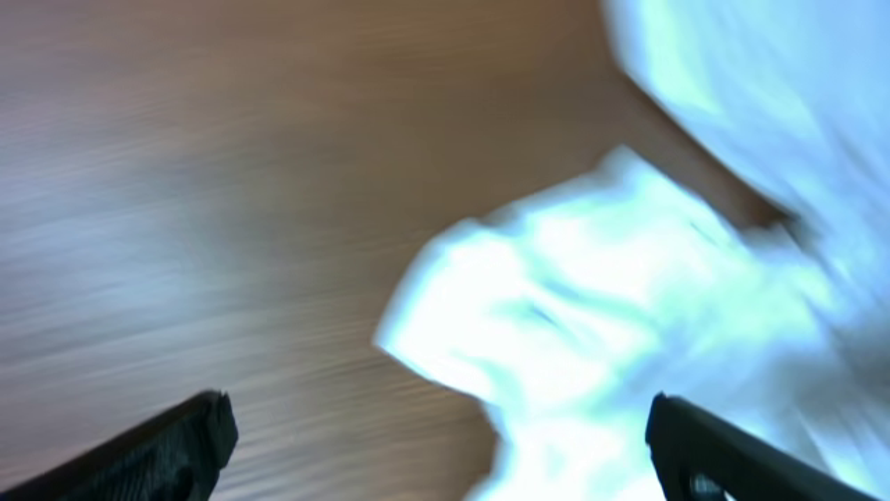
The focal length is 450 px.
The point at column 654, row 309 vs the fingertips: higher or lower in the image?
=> In the image, the point at column 654, row 309 appears higher than the fingertips.
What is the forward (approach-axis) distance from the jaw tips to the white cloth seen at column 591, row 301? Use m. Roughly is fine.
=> Still 0.12 m.
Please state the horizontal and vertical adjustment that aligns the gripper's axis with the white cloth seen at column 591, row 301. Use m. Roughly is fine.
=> The gripper should go 0.07 m to the right and 0.04 m down.
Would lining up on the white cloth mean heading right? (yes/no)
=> Yes.
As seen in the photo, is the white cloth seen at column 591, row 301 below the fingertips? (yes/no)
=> No.
